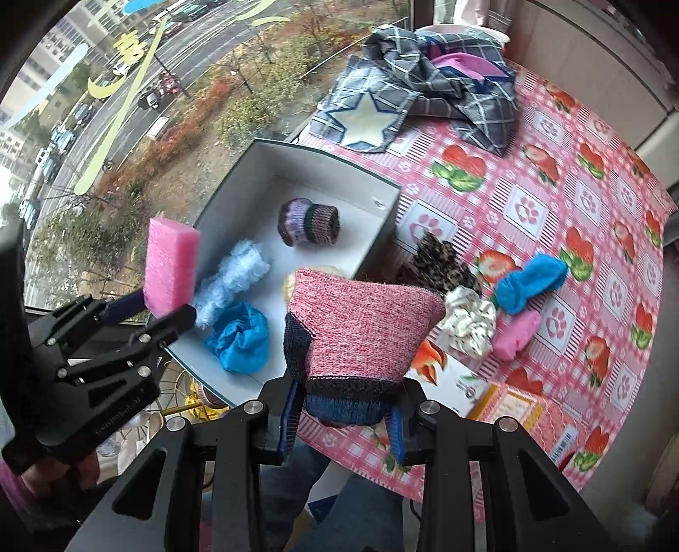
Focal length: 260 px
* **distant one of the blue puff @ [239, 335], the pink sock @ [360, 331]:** blue puff
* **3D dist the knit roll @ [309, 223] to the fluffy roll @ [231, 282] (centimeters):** 12.1
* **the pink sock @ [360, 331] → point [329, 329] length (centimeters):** 1.0
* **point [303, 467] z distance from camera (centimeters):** 45.2
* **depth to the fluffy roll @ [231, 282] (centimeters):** 30.7
